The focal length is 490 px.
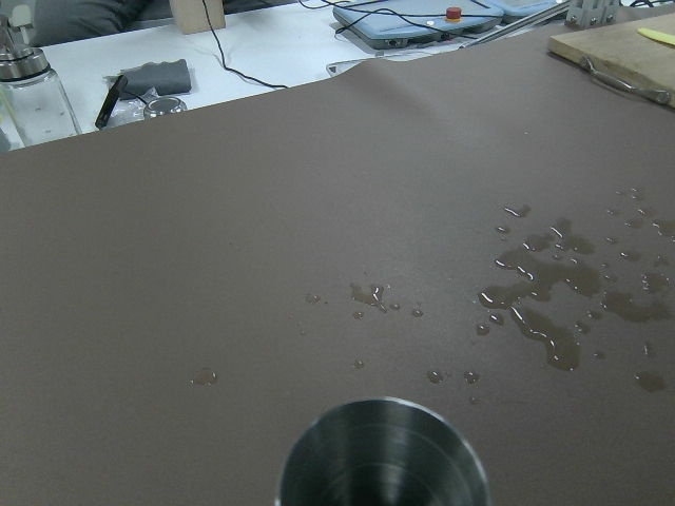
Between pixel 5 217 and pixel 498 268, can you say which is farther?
pixel 5 217

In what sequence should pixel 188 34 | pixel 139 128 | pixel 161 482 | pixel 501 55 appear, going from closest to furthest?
pixel 161 482, pixel 139 128, pixel 501 55, pixel 188 34

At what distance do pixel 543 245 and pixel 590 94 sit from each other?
272 mm

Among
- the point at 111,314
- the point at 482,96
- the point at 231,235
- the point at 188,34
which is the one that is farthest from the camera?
the point at 188,34

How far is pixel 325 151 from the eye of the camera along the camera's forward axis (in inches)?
17.53

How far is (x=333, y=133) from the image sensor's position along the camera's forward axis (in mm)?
470

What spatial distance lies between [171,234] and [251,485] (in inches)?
7.91

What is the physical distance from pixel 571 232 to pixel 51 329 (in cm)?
35.1

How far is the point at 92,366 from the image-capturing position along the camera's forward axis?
0.904 ft

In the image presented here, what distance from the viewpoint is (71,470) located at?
23.1 cm

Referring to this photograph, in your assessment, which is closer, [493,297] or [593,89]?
[493,297]

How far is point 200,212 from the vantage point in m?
0.380

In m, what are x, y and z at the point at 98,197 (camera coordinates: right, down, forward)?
(-0.195, -0.048, 0.400)

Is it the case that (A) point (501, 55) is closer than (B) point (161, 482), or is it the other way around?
(B) point (161, 482)

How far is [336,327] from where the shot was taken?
292 millimetres

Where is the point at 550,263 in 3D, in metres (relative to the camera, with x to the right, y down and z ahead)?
(0.142, 0.005, 0.329)

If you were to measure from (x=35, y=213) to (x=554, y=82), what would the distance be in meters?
0.529

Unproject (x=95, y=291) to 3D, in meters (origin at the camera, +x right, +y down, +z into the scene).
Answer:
(-0.158, 0.023, 0.320)

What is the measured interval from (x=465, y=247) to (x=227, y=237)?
0.171 m

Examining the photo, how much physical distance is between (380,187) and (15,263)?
27.4 centimetres

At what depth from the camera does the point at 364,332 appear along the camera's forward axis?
0.289 meters

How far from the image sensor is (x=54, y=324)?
30.0cm

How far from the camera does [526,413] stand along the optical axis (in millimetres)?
247
